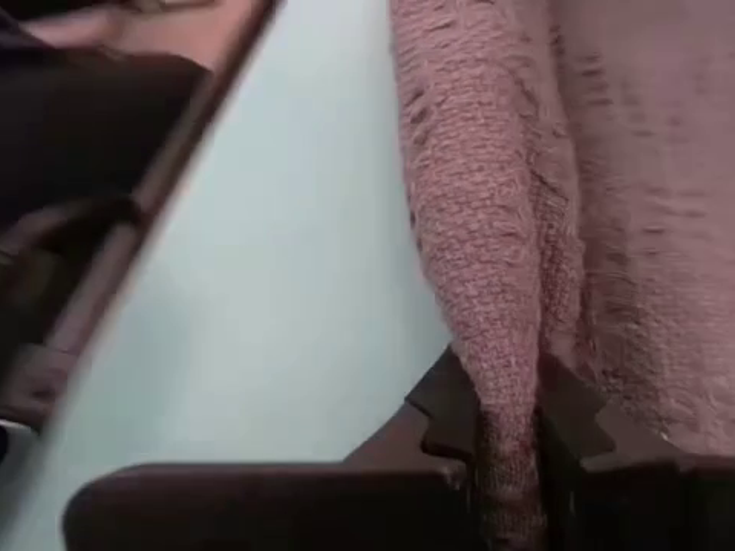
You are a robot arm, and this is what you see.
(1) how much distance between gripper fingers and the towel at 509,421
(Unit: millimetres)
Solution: 32
